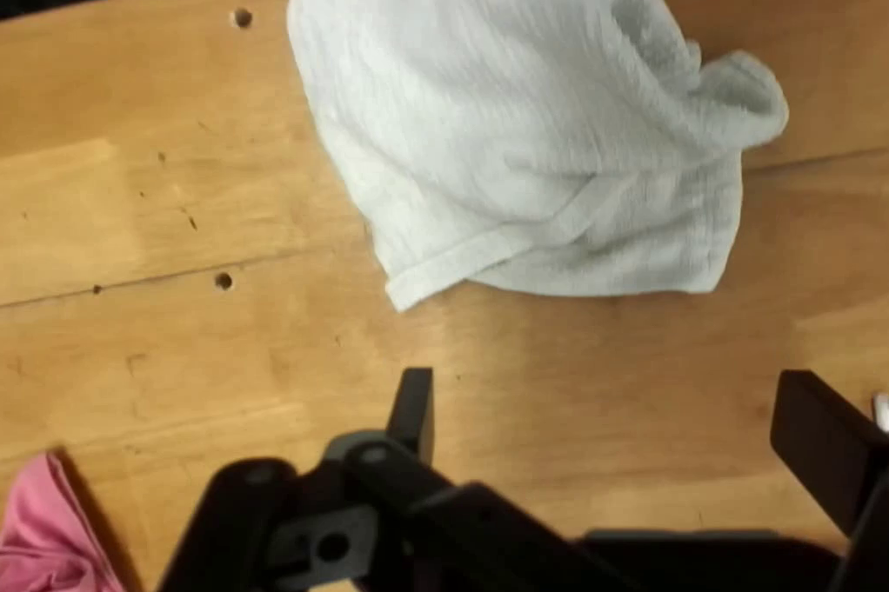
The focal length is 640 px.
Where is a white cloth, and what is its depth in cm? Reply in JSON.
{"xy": [536, 134], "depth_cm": 28.3}
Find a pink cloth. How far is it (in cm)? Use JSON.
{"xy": [52, 570], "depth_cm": 32.9}
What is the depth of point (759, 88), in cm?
28.6
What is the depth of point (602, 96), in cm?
27.3
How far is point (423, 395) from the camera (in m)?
0.139
